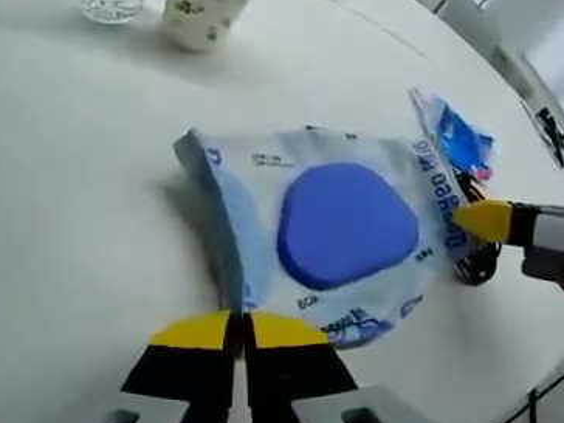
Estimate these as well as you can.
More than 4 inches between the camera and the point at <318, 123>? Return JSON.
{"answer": true}
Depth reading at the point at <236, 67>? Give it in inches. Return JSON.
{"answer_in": 9.2}
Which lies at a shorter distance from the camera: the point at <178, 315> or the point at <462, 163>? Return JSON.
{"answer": "point at <178, 315>"}
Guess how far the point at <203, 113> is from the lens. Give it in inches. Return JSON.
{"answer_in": 7.7}
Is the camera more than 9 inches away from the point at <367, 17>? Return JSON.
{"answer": true}
